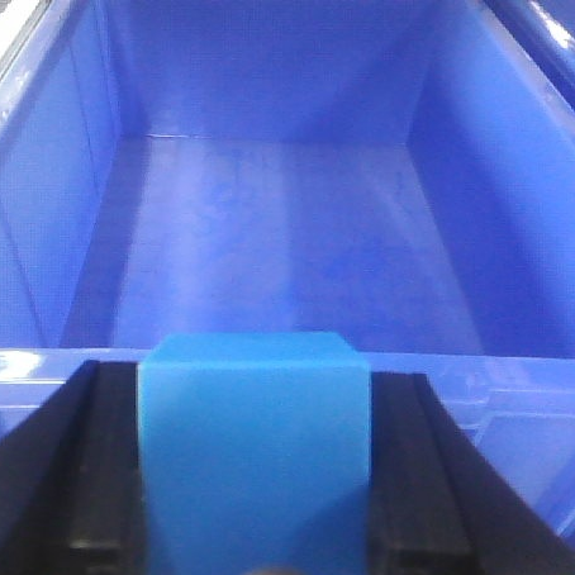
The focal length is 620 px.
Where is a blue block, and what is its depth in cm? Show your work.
Position in the image: (256, 418)
Opposite edges: (141, 461), (369, 461)
Span in pixels = 369 − 141 = 228 px
Physical span ≈ 3.4 cm
Depth = focal length × physical span ÷ span in pixels = 620 × 3.4 ÷ 228 = 9.2 cm
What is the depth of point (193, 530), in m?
0.10
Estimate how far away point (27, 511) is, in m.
0.07
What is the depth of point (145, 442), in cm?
9.2
